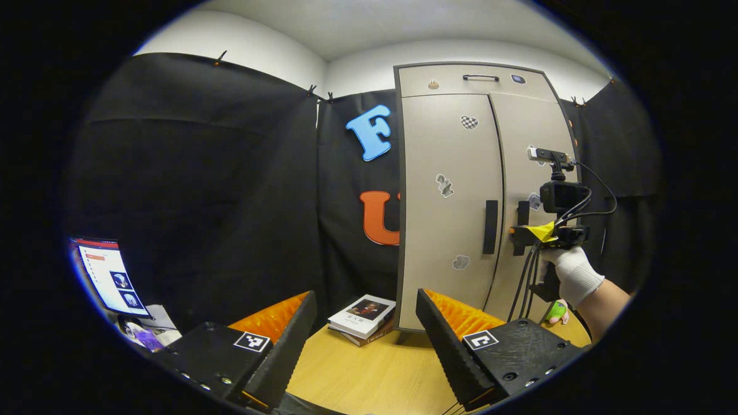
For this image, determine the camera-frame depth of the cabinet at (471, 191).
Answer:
43.7 cm or so.
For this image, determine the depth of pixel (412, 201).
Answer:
48.5 cm or so.
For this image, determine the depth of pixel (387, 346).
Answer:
58.1 cm or so.
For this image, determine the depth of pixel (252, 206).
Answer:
71.6 cm or so.
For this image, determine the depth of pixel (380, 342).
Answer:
60.9 cm or so.
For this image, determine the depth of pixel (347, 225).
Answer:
103.1 cm or so.
